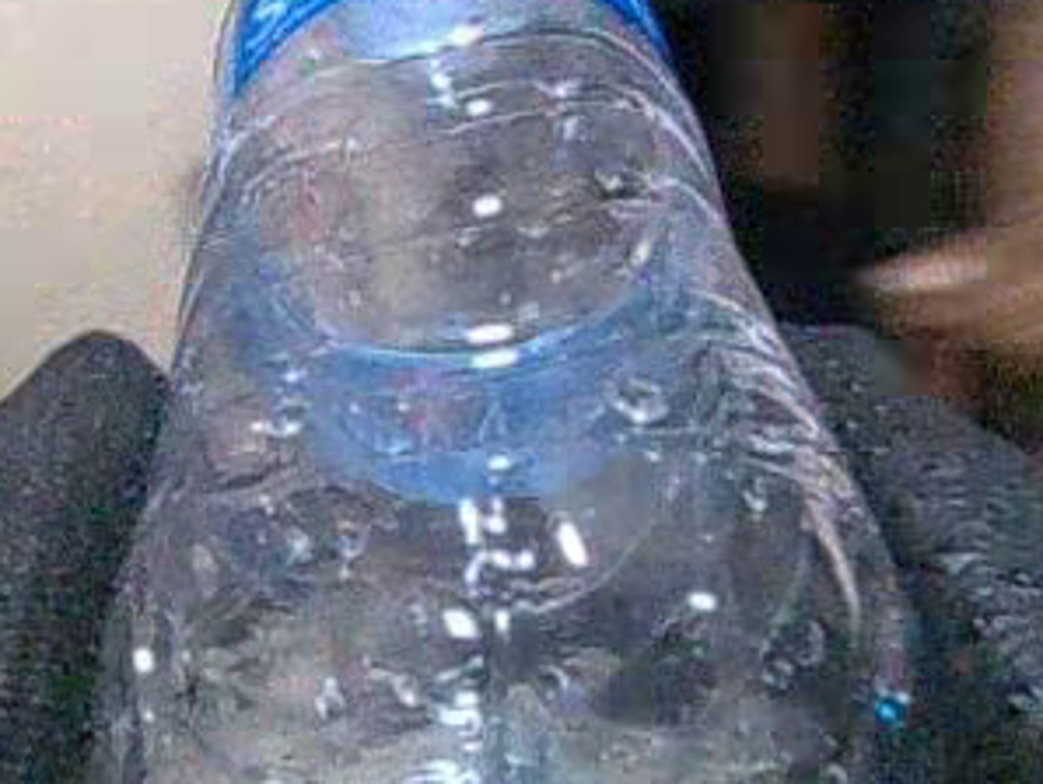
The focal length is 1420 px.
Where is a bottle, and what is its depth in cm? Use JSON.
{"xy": [505, 729], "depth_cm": 6.9}
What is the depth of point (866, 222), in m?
0.94
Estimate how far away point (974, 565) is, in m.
0.07
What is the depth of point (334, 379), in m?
0.08
